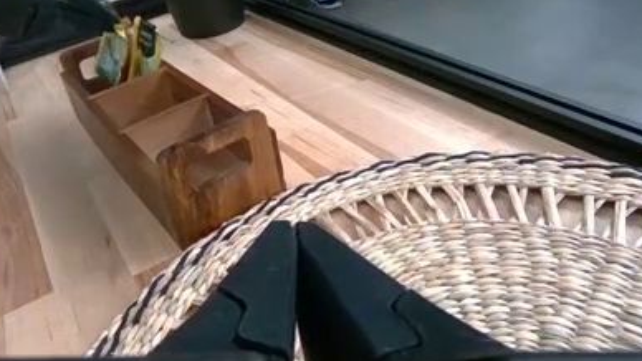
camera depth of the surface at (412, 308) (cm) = 7.2
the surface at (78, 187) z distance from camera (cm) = 38.6
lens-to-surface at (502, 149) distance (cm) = 36.3
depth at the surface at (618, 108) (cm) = 192.9
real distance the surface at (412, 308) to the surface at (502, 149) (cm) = 31.2
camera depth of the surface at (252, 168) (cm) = 33.6
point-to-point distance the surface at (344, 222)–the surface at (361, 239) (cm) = 1.8
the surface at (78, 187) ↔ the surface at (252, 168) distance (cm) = 14.8
